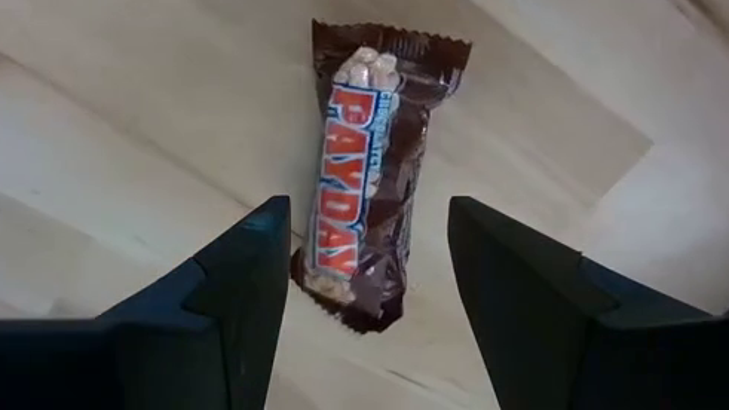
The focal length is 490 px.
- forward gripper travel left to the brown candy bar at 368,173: 2.6 cm
